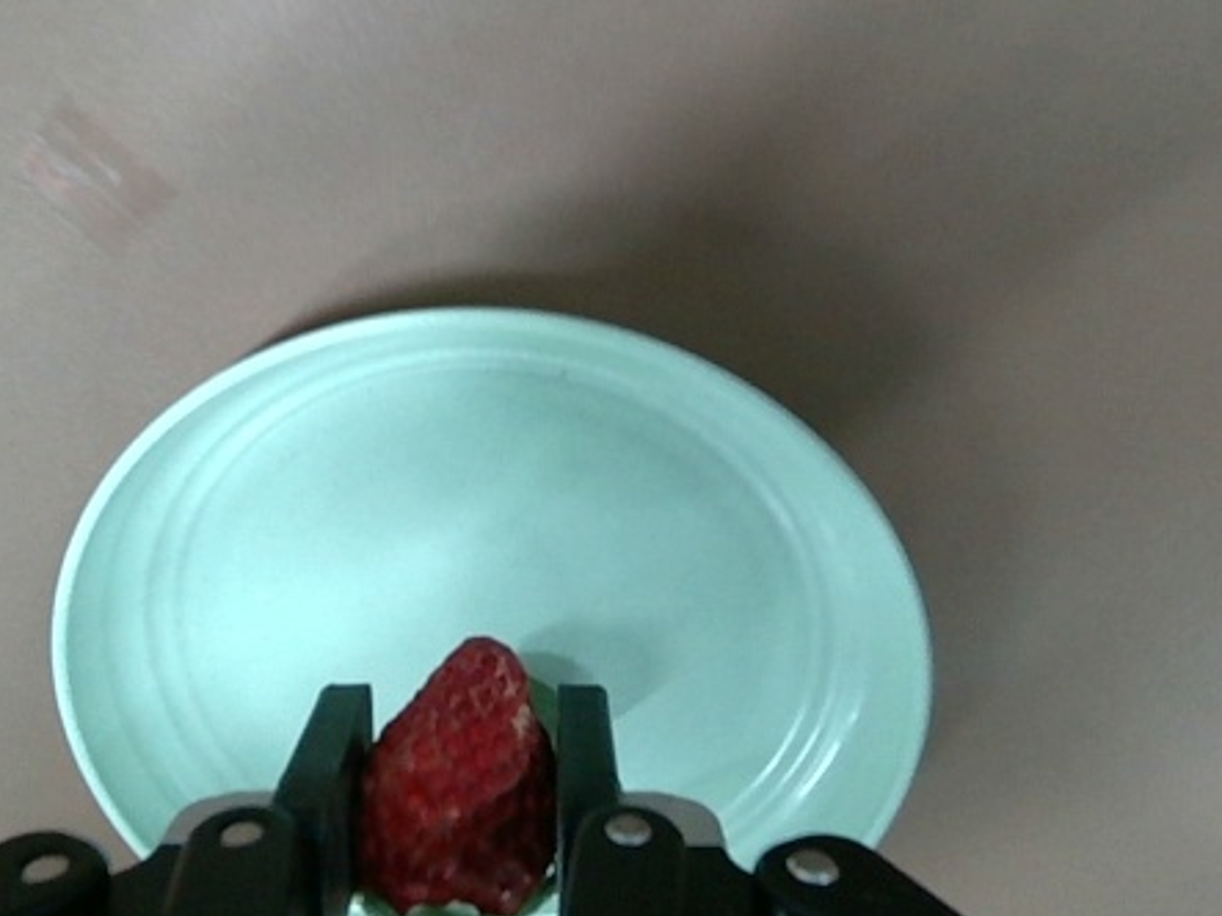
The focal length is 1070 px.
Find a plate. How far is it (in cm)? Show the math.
Position in the image: (398, 484)
Opposite edges: (62, 574), (917, 594)
Size in pixels = √((917 - 62)² + (594 - 574)²) = 855 px
Physical size ≈ 18.5 cm
Distance from the camera = focal length · physical size / size in pixels = 1070 · 18.5 / 855 = 23.2 cm
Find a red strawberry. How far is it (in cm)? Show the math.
Position in the image: (459, 773)
Opposite edges: (456, 649), (456, 900)
Size in pixels = 900 - 649 = 251 px
Physical size ≈ 3.3 cm
Distance from the camera = focal length · physical size / size in pixels = 1070 · 3.3 / 251 = 14.1 cm
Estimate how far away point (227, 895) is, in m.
0.104
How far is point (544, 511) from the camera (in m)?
0.245
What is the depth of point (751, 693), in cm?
25.9
